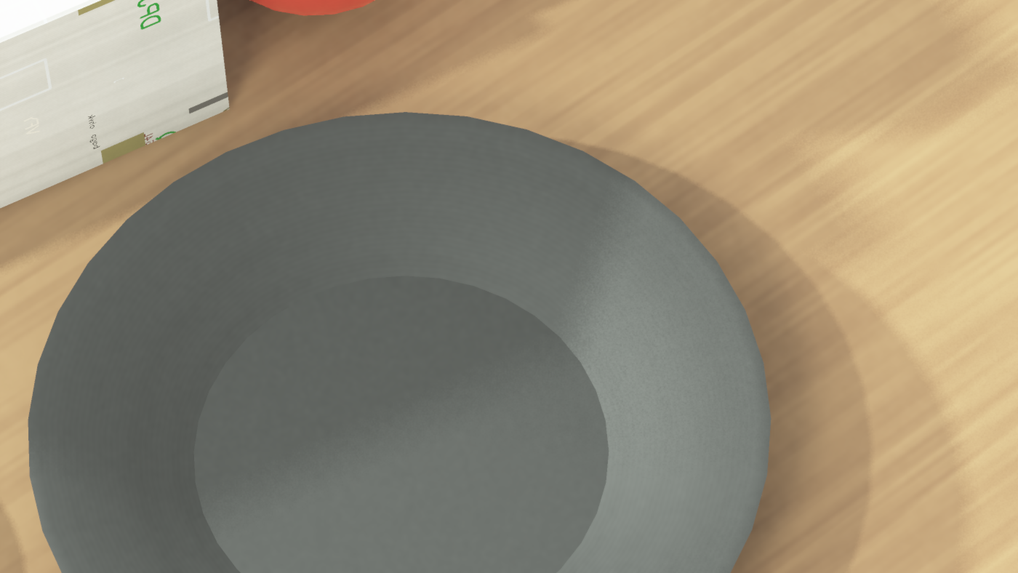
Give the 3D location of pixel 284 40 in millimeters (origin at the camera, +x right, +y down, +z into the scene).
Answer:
(-57, -63, 1092)

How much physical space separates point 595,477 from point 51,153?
6.27 inches

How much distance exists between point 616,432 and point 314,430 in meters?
0.07

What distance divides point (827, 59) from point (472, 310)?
118 mm

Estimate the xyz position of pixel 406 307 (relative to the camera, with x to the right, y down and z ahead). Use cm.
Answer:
(-2.5, 0.5, 104.5)

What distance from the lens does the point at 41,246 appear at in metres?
1.06

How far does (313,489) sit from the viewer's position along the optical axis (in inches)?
40.07

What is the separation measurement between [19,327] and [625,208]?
151 millimetres

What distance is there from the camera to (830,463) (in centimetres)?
102.5

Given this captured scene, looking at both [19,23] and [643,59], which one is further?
[643,59]

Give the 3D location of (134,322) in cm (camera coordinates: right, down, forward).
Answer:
(-9.0, 0.9, 103.2)

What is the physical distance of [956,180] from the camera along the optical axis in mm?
1067

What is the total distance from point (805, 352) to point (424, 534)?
0.11 meters

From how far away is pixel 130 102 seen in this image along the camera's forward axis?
1.06m

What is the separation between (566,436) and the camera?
3.362 ft

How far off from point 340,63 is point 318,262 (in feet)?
0.21

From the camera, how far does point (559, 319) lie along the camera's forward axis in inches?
40.97

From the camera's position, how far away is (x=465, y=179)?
105.2 centimetres

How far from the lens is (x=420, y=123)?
1.05m
